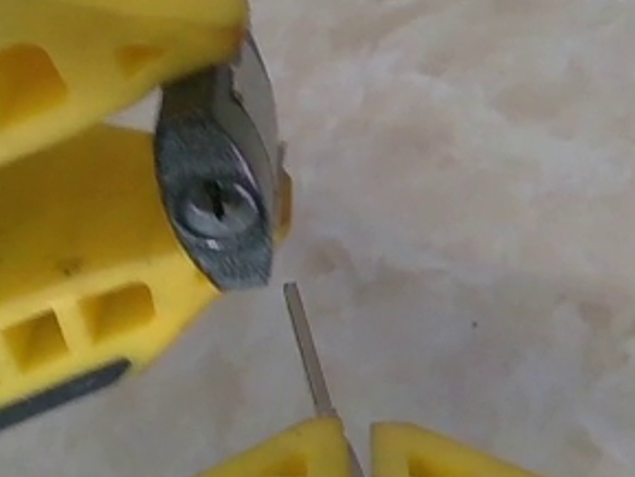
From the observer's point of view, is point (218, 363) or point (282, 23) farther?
point (282, 23)

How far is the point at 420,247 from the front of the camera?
284 millimetres

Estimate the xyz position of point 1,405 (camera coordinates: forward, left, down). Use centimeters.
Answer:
(13.4, 4.7, 2.5)

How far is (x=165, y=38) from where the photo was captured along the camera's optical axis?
0.344ft

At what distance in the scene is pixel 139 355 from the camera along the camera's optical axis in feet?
0.455

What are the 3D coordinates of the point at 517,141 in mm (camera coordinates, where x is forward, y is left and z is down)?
(279, -65, -32)

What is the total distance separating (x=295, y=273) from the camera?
12.05 inches

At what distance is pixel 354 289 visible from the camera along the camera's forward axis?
0.291 meters

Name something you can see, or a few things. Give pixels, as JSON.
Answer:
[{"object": "key", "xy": [310, 357]}]

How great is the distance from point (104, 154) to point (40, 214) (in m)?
0.015

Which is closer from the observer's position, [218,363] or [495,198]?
[495,198]

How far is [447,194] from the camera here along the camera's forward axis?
285 mm

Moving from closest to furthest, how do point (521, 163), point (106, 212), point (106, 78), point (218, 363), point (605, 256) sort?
point (106, 78)
point (106, 212)
point (605, 256)
point (521, 163)
point (218, 363)

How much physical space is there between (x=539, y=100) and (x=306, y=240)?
0.309 feet

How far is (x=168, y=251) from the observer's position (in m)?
0.127

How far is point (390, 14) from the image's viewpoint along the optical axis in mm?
330

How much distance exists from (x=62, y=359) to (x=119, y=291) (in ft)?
0.042

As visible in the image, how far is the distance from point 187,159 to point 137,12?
0.062ft
